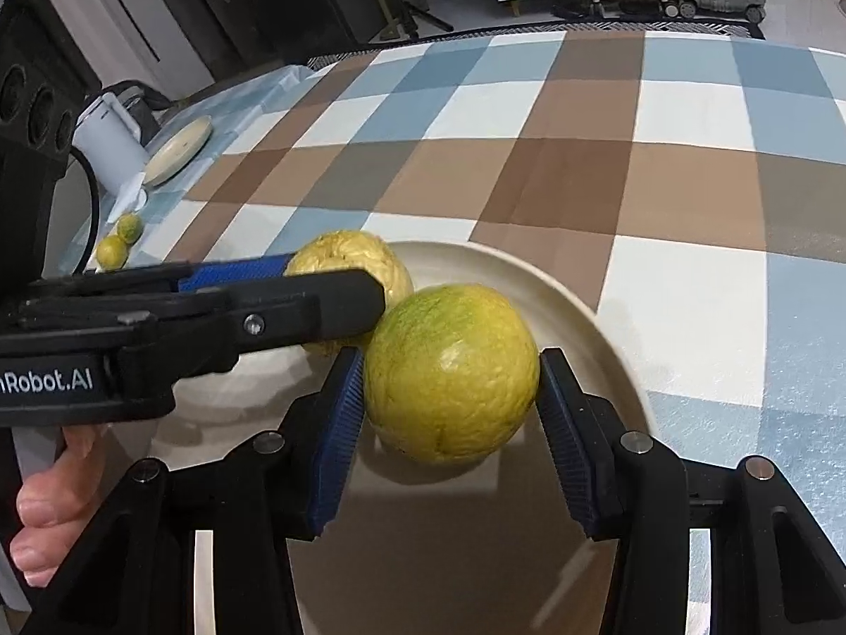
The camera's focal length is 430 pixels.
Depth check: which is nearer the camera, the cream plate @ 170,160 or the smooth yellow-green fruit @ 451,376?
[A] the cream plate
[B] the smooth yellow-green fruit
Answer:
B
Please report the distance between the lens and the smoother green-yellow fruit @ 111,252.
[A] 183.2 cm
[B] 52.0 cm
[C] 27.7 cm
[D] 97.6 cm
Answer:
B
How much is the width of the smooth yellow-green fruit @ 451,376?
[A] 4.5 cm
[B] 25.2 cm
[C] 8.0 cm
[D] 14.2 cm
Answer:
A
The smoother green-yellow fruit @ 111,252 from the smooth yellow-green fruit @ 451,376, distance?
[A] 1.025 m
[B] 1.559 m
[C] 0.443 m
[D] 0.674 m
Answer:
D
